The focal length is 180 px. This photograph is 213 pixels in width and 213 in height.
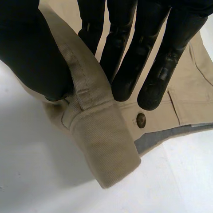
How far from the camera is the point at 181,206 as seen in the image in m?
0.24

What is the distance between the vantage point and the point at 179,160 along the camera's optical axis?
0.26 metres

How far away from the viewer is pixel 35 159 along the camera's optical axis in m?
0.15

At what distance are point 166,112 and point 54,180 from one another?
19.2 cm

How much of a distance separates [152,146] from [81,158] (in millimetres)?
108

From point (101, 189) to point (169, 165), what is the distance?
0.12 metres

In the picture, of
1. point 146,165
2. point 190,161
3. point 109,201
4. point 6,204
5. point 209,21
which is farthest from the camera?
point 209,21

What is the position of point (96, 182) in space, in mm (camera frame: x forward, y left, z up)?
(176, 10, -76)

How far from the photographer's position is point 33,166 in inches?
5.78

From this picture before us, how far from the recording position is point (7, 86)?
155 mm

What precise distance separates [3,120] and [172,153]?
0.23 metres

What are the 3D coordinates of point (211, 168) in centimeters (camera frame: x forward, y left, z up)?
(30.5, -17.6, -10.5)

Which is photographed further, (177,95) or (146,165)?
(177,95)

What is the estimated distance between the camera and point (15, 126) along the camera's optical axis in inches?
5.86

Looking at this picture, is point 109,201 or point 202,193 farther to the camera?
point 202,193

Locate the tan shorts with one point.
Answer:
[105,141]

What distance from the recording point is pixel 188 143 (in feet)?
0.95

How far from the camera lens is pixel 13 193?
0.13 meters
